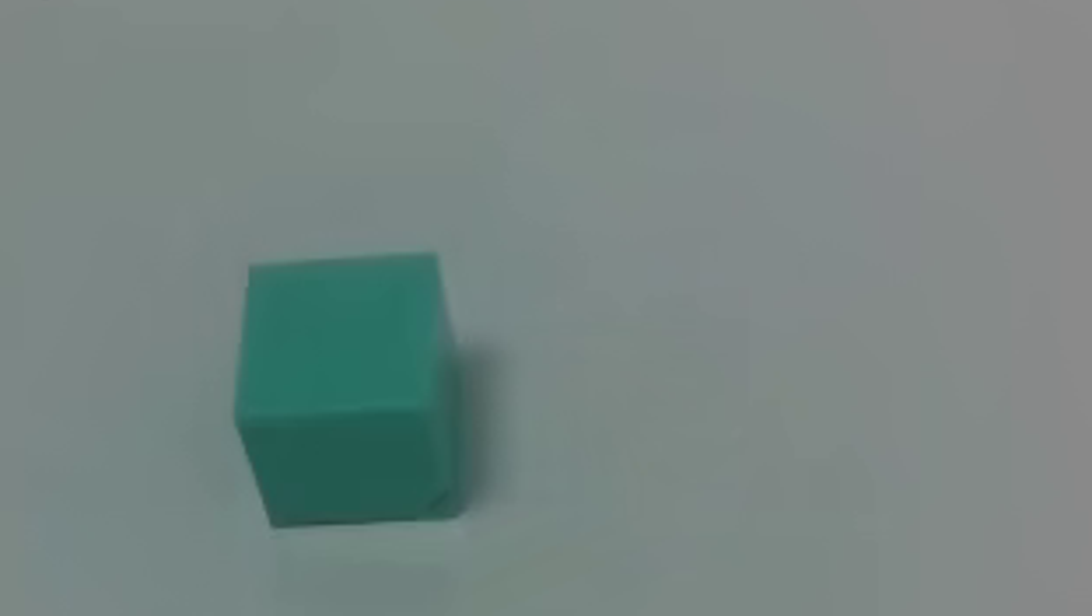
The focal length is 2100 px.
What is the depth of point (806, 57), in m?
0.497
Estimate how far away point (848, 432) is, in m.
0.426
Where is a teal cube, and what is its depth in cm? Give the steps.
Location: (344, 386)
Endpoints: (339, 262), (353, 524)
Size in the image = √((353 - 339)² + (524 - 262)²) = 262 px
True size ≈ 5.3 cm
Depth = focal length × true size / size in the image = 2100 × 5.3 / 262 = 42.5 cm
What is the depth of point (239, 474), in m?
0.446
